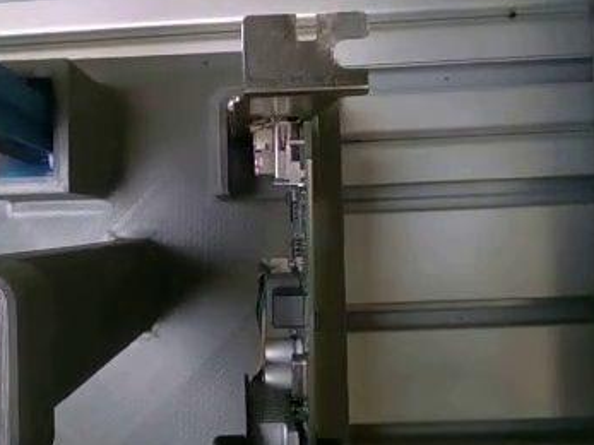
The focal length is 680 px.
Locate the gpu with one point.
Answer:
(317, 278)

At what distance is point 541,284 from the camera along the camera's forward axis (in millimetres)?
232

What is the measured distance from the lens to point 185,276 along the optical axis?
222 mm

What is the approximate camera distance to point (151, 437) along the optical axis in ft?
0.724

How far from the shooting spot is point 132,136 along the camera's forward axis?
22.2 cm

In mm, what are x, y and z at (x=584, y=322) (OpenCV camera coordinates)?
(94, 33, 232)

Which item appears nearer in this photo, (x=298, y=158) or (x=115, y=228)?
(x=298, y=158)

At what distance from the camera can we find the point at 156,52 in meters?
0.228

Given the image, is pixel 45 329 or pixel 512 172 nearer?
pixel 45 329

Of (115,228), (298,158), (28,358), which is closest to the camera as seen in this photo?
(28,358)

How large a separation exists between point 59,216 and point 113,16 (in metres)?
0.072

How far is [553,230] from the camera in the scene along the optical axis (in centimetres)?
23.2

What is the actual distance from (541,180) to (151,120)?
13.1 cm

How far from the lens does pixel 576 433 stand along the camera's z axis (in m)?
0.231

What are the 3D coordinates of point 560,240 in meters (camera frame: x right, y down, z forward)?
(0.086, 0.006, 0.232)

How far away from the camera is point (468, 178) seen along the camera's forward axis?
0.231 meters

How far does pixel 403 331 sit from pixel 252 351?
0.167 ft
